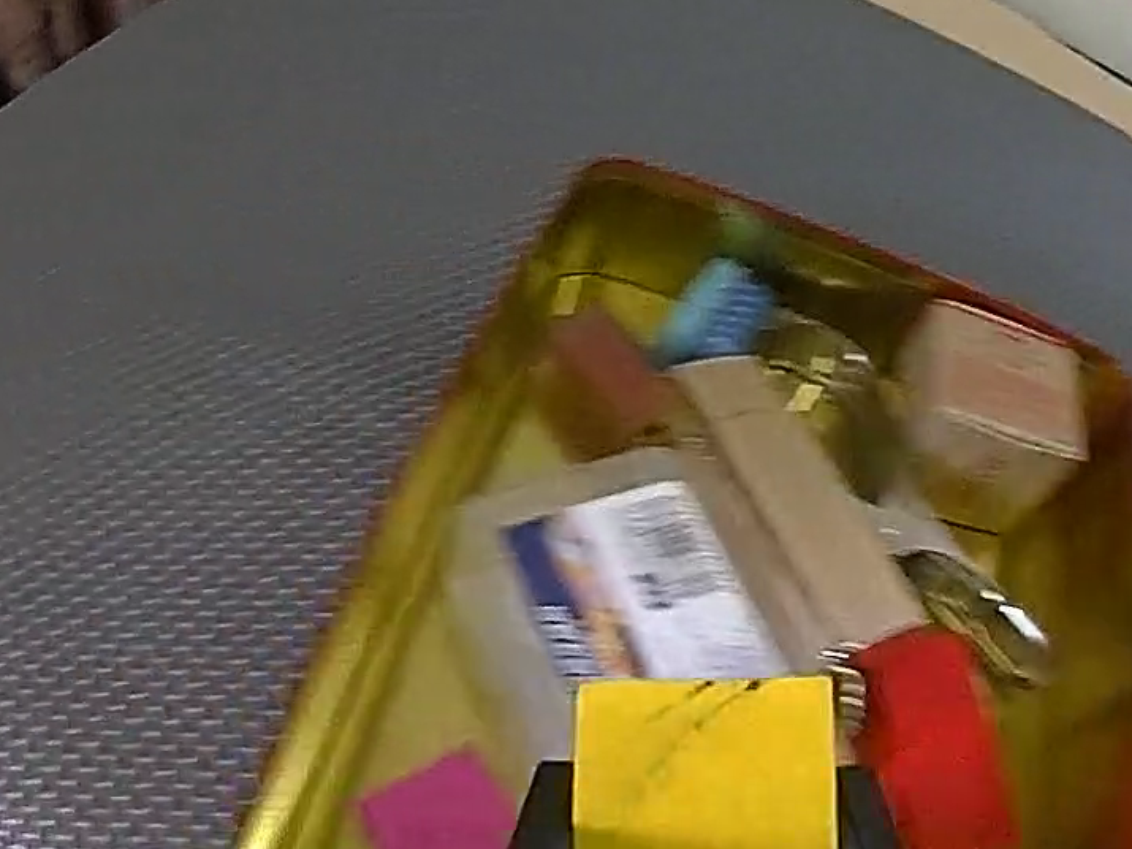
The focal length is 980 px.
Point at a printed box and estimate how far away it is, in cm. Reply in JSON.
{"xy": [634, 586], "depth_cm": 21.3}
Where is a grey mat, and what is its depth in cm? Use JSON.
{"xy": [56, 452], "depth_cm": 23.5}
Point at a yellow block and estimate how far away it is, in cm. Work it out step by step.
Pixel: (705, 803)
Edges: (572, 808), (836, 808)
Apparent size = 836 - 572 = 264 px
True size ~ 3.0 cm
Depth = focal length * true size / apparent size = 980 * 3.0 / 264 = 11.1 cm
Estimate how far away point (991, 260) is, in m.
0.370
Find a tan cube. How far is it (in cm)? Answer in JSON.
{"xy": [998, 396], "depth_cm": 25.8}
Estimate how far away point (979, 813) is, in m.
0.226
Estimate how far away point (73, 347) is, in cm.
25.2
